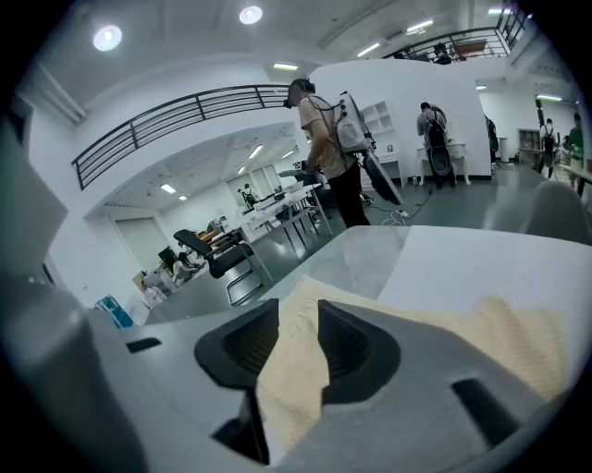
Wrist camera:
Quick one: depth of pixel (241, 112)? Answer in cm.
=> 246.4cm
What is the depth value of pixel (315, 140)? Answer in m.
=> 0.784m
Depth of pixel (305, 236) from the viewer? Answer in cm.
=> 225.2cm
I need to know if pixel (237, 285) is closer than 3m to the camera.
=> Yes
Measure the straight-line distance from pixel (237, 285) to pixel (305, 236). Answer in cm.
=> 126.7cm
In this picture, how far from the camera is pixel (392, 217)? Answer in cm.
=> 171.7cm
